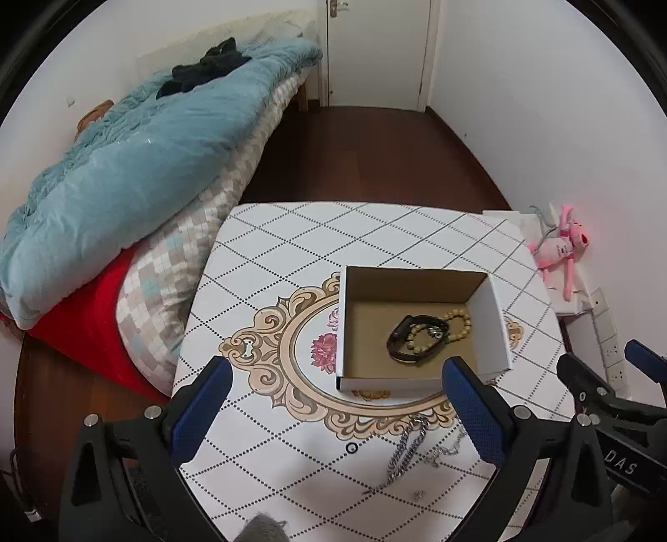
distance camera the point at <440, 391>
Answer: about 25.6 centimeters
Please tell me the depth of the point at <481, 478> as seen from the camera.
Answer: about 19.2 centimeters
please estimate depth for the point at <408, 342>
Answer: about 28.2 centimeters
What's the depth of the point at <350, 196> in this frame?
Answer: about 109.6 centimeters
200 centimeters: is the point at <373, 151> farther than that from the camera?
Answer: no
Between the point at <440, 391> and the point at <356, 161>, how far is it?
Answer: about 127.2 centimeters
